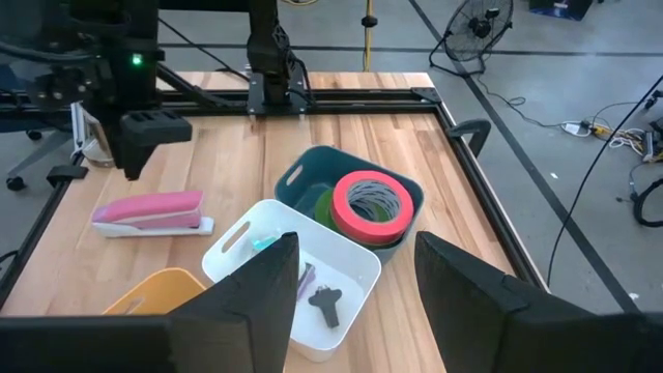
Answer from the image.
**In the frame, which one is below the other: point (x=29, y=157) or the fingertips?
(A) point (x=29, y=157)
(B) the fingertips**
B

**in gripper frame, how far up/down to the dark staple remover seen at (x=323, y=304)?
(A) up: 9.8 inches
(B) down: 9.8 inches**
B

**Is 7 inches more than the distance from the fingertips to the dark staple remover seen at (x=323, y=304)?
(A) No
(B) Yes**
A

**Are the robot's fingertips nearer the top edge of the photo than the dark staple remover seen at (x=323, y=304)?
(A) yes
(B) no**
A

